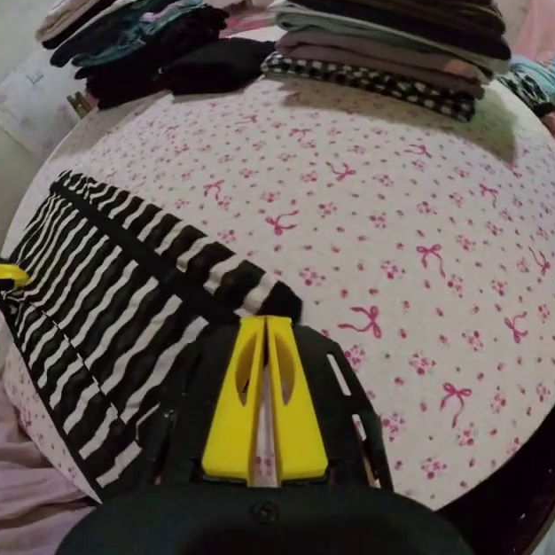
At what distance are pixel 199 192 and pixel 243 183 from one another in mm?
47

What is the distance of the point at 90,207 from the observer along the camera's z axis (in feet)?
0.914

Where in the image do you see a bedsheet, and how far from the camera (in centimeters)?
(402, 244), 18.4 centimeters

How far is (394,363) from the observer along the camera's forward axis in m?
0.147

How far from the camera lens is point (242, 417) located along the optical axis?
6.6 centimetres

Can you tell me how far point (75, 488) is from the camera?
0.427 feet

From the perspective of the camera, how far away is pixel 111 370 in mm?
171

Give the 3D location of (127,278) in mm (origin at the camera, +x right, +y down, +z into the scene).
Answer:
(-142, -3, 211)

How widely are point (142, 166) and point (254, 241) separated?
9.24 inches

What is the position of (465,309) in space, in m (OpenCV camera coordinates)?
(0.139, 0.018, 0.153)

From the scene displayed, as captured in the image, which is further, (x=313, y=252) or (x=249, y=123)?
(x=249, y=123)

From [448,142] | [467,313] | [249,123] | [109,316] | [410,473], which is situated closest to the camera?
[410,473]

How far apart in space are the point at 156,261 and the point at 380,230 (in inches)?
7.67

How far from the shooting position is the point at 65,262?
24.6 cm

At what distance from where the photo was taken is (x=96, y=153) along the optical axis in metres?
0.383

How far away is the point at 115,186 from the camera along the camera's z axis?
11.85 inches

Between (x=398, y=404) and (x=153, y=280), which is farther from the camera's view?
(x=153, y=280)

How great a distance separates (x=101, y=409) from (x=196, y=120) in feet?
1.292
